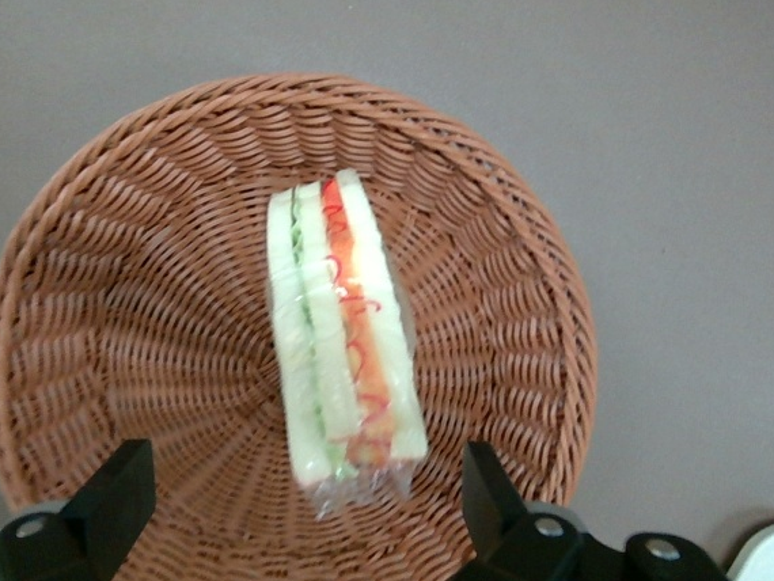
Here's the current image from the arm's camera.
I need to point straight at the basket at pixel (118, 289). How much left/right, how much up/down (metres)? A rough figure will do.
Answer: 0.11 to the left / 0.03 up
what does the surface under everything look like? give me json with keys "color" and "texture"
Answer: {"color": "grey", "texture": "smooth and plain"}
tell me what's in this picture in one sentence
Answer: a sandwich in clear plastic wrap is lying in a round woven basket, seen from above.
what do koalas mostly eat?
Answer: koalas mostly eat eucalyptus leaves.
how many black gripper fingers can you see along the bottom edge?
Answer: two of them
